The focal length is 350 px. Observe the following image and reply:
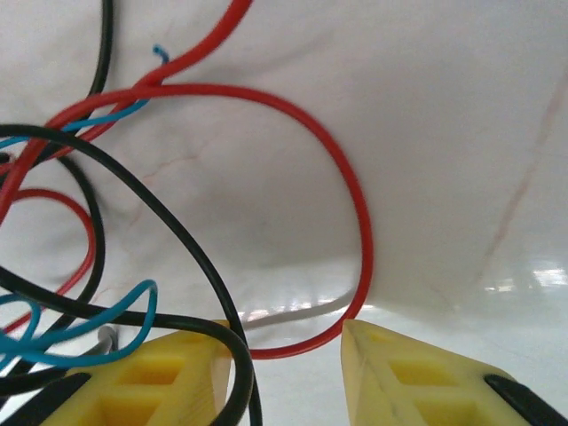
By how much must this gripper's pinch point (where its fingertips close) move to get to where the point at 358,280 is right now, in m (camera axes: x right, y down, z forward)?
(0.021, -0.014, 0.008)

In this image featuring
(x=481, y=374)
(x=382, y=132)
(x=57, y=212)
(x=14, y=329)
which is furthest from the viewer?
(x=14, y=329)

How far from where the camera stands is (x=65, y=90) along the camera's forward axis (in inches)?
4.41

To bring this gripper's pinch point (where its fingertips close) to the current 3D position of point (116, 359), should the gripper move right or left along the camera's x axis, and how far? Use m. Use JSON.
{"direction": "left", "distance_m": 0.035}

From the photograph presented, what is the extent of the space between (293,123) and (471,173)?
46mm

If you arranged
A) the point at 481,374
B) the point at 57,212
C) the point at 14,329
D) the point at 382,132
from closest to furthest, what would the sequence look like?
the point at 481,374
the point at 382,132
the point at 57,212
the point at 14,329

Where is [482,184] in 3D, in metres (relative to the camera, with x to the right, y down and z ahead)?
(0.049, -0.007, 0.084)

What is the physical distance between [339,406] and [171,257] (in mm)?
77

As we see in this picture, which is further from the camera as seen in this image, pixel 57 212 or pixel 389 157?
pixel 57 212

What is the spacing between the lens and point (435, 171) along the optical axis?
0.087 meters

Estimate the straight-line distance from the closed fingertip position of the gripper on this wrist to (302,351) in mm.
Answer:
23

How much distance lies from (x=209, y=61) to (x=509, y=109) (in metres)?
0.076

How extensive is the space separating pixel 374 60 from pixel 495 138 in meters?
0.034

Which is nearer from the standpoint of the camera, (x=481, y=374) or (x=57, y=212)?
(x=481, y=374)

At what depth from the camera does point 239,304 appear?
11.7 cm

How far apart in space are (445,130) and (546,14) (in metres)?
0.028

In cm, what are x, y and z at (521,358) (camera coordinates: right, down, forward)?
(6.6, 4.0, 9.5)

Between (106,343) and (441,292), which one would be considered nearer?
(441,292)

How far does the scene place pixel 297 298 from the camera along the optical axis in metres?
0.110

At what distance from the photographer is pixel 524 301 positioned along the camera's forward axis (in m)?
0.090

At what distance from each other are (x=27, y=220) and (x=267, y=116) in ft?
0.358

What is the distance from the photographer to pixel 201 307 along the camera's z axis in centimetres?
12.3

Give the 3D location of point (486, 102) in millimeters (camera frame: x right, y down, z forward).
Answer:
(47, -25, 79)

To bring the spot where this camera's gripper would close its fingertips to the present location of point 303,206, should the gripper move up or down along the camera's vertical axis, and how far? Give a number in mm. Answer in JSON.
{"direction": "up", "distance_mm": 36}

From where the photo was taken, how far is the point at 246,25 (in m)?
0.089

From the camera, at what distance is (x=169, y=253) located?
0.120m

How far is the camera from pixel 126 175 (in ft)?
0.329
